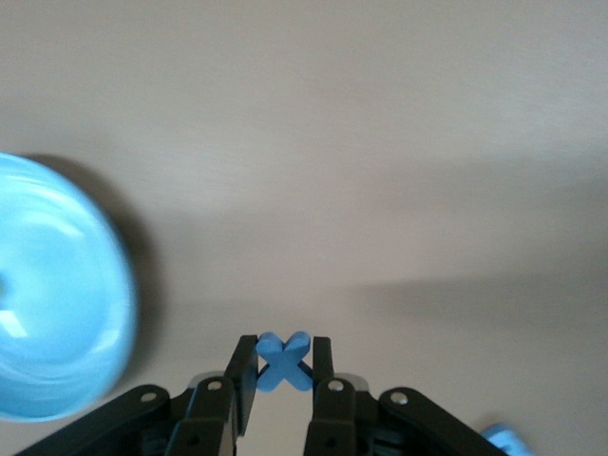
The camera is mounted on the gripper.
Operator: Could you check if the surface at [514, 329] is closer to the camera than 58 cm? Write 1 for yes and 0 for no.
Robot: 1
Operator: Find the depth of the surface at [303, 315]. (in cm) Number only.
Robot: 25
Operator: How far away does the surface at [193, 363] sit from the point where this was shot? (in cm) Number only.
Robot: 27
Operator: Work out how far the surface at [355, 251] is from the camera's viewpoint. (in cm) Number only.
Robot: 24
Operator: If I'm looking through this camera, how far away is the surface at [269, 112]? (in cm) Number only.
Robot: 24
Operator: Along the viewing direction, how far away is the surface at [104, 137]? (in cm) Number only.
Robot: 26
Operator: i need the depth for the surface at [290, 41]
(in cm) Number only.
Robot: 23
